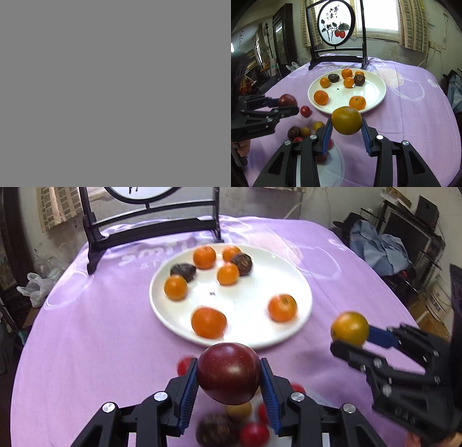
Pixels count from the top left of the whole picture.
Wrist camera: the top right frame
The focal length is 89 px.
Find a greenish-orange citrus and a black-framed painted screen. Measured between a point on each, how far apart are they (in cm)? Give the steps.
Greenish-orange citrus: at (346, 120), depth ~ 9.7 cm
Black-framed painted screen: at (337, 23), depth ~ 33.0 cm
Offset in the image plane ~ 41.2 cm
Depth offset = 33.0 - 9.7 = 23.3 cm
Distance = sqrt(offset in the image plane**2 + depth offset**2) = sqrt(41.2**2 + 23.3**2) = 47.3 cm
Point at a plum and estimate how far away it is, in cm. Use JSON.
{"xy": [287, 100], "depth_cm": 13.2}
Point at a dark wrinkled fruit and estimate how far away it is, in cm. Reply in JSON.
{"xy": [294, 132], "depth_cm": 17.5}
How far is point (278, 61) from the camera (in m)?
1.336
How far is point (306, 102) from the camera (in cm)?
28.4
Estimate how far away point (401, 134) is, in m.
0.168
